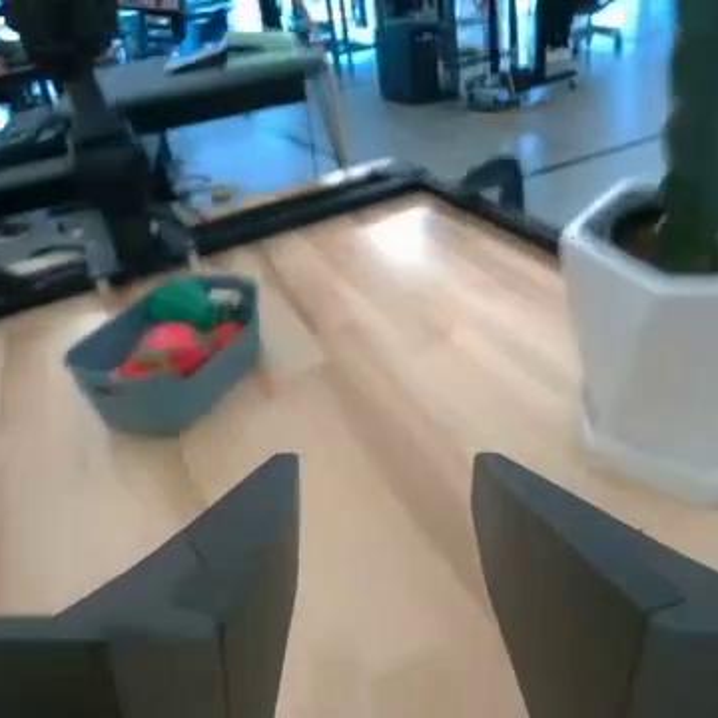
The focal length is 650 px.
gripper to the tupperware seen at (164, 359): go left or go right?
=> left
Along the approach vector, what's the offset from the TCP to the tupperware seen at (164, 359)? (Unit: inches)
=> 14.3in
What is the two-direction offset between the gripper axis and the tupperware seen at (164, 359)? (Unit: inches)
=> 5.5in to the left / 4.5in down
